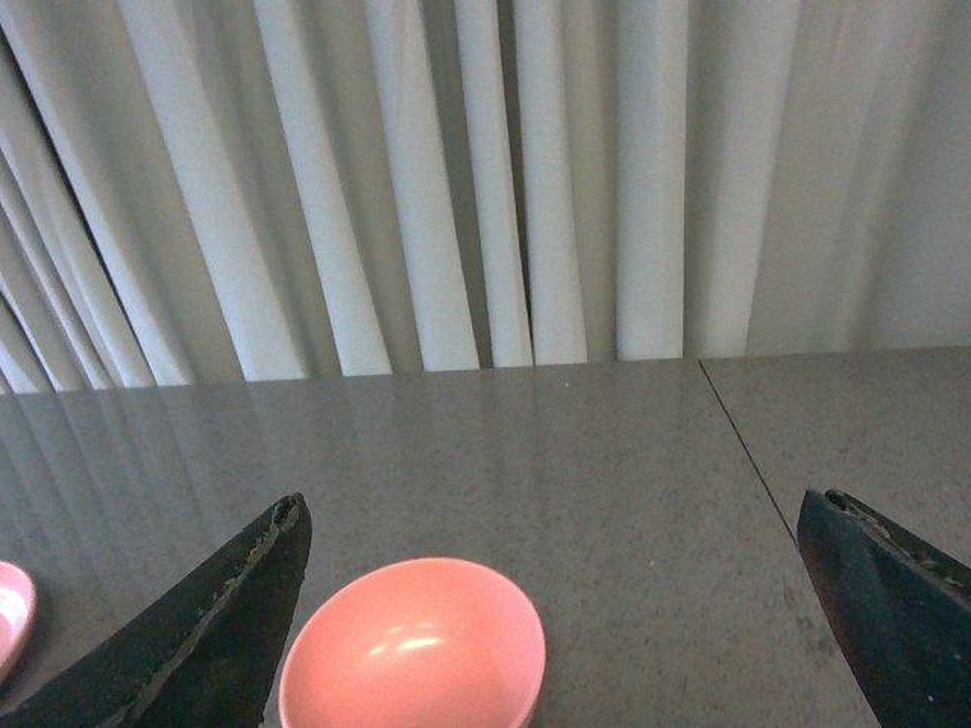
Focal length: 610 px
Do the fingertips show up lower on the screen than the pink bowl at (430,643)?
no
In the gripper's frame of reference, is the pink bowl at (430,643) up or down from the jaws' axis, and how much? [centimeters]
down by 25.9
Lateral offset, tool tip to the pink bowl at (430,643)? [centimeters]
left by 4.3
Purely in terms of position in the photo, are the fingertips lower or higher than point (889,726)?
higher
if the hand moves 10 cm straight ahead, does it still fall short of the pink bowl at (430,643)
yes
